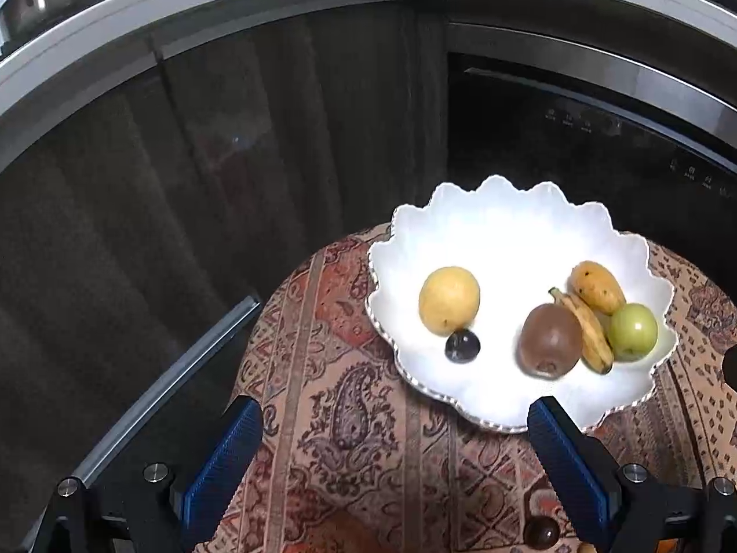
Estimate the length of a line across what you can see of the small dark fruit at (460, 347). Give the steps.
Actual size ~ 3.0 cm
Edges: (449, 359), (474, 334)
Apparent size = sqrt((474 - 449)**2 + (359 - 334)**2) = 35 px
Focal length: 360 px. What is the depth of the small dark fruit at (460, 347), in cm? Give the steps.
Depth = focal length * actual size / apparent size = 360 * 3.0 / 35 = 30.9 cm
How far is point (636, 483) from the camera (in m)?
0.06
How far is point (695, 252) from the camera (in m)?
0.39
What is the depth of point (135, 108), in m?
0.21
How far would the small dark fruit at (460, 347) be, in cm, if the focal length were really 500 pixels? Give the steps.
Depth = focal length * actual size / apparent size = 500 * 3.0 / 35 = 42.9 cm
